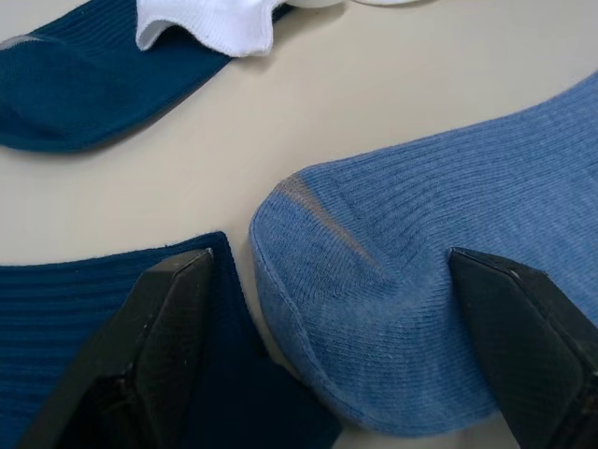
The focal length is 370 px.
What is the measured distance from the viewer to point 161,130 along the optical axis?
0.427 ft

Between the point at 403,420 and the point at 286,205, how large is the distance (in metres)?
0.054

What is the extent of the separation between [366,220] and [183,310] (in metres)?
0.051

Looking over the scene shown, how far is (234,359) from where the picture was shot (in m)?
0.085

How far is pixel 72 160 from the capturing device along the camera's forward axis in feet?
0.401

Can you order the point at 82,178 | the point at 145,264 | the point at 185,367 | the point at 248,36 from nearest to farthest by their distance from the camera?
the point at 185,367 → the point at 145,264 → the point at 82,178 → the point at 248,36

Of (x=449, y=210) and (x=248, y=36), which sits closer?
(x=449, y=210)

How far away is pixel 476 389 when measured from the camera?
0.078 metres

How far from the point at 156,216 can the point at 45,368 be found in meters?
0.046

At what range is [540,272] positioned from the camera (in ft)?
0.229

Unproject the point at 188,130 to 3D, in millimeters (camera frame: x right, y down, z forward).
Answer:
(-39, -33, 131)

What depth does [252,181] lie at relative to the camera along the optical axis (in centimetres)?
11.8

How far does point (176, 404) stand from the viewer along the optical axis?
64mm

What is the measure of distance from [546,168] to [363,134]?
61 mm

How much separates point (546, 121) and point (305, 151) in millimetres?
86

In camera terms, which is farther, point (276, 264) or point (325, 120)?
point (325, 120)

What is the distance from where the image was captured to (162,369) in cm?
6.0

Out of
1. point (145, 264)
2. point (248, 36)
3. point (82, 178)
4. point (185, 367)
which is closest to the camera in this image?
point (185, 367)

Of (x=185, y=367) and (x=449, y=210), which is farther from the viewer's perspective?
(x=449, y=210)

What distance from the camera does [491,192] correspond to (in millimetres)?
107

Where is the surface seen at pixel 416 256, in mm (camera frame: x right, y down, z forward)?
(30, 8, 94)

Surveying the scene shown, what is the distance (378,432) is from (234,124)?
0.343 feet

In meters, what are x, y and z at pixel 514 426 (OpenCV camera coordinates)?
(0.039, 0.036, 0.066)
